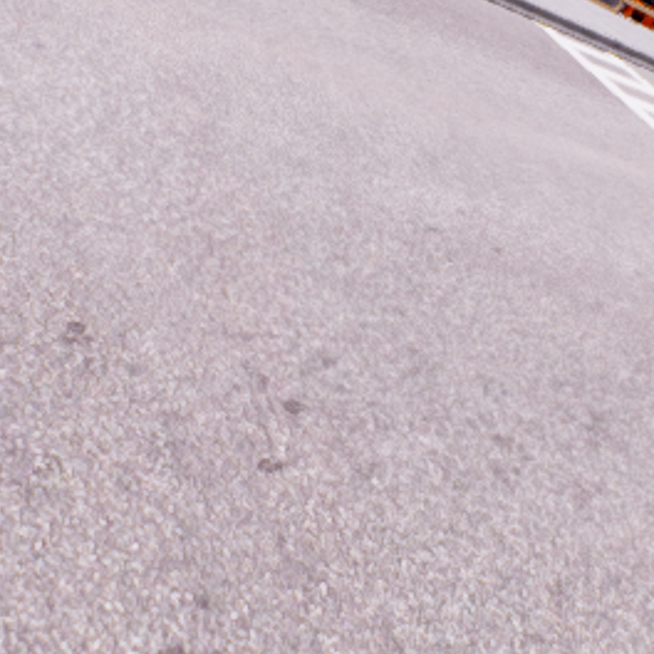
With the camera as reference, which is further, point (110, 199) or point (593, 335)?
point (593, 335)

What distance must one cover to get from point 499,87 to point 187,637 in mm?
9840

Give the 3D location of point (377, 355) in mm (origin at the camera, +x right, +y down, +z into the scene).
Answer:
(352, 154, 5188)

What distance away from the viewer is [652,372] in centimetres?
663

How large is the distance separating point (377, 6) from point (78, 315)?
30.3 feet

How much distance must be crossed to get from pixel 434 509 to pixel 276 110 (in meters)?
4.31

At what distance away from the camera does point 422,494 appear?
4444 mm

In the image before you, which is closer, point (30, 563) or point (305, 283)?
point (30, 563)

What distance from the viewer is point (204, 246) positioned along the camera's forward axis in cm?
527

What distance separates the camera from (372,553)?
402 centimetres

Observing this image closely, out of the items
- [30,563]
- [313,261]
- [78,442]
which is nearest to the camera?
[30,563]

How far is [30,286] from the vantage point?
14.4 ft

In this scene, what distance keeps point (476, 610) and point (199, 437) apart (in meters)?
1.58

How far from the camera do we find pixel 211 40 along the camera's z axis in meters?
7.90

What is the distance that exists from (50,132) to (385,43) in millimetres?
6250

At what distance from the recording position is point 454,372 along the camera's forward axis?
540 centimetres

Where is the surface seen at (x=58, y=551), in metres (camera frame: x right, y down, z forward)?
(-1.01, 0.83, 3.41)

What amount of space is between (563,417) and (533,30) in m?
13.1

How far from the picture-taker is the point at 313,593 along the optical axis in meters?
3.73

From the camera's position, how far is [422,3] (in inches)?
527

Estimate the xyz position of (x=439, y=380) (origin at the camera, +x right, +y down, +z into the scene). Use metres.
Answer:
(0.76, 0.32, 5.27)

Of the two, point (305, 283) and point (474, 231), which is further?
point (474, 231)

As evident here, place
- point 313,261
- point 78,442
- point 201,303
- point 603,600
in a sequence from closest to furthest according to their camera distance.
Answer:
1. point 78,442
2. point 603,600
3. point 201,303
4. point 313,261
